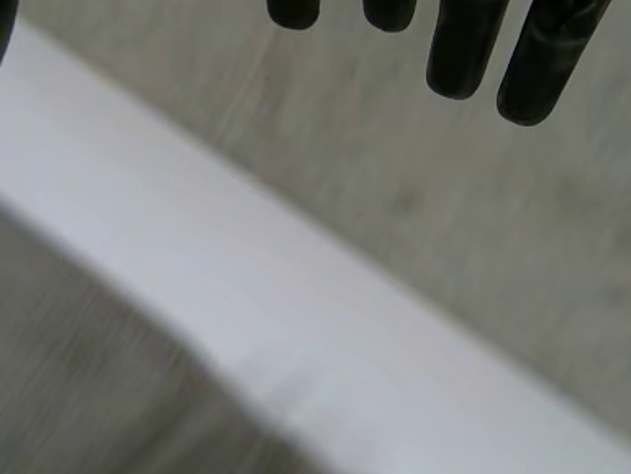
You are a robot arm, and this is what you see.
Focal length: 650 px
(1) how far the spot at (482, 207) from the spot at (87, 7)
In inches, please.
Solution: 19.5
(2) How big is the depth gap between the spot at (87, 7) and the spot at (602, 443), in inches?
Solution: 6.2
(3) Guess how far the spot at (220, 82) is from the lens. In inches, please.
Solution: 27.1
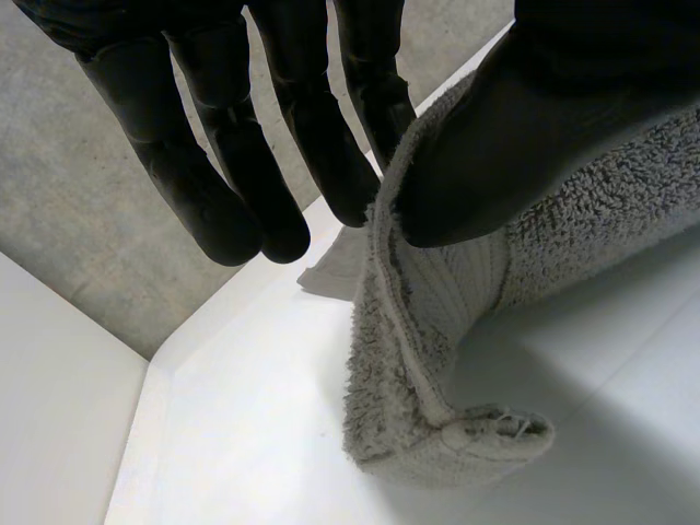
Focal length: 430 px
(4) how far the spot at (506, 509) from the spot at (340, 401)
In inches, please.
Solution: 4.8
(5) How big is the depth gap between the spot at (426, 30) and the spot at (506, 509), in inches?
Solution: 19.5
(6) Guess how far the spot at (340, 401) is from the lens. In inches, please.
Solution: 10.1
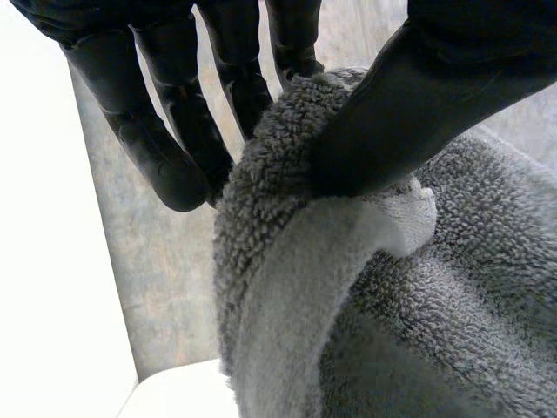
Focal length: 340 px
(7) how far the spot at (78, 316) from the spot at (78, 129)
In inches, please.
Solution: 13.2
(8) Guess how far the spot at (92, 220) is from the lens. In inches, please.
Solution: 24.2
